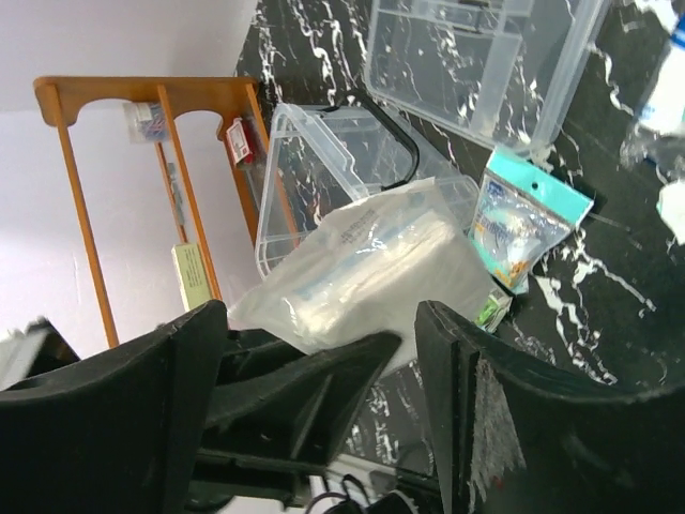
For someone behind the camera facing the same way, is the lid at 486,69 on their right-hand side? Yes
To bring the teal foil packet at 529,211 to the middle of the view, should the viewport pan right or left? Right
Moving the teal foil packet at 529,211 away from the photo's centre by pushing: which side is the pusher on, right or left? Left
